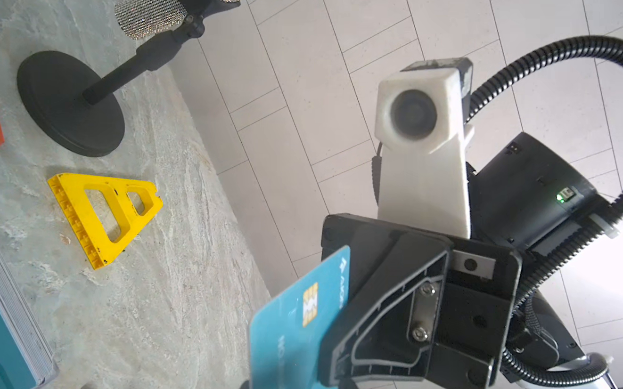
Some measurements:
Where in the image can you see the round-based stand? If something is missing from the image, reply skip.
(71, 107)
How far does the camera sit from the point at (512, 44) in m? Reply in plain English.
It's about 0.559 m away.
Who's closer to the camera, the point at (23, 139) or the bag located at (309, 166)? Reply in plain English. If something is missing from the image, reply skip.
skip
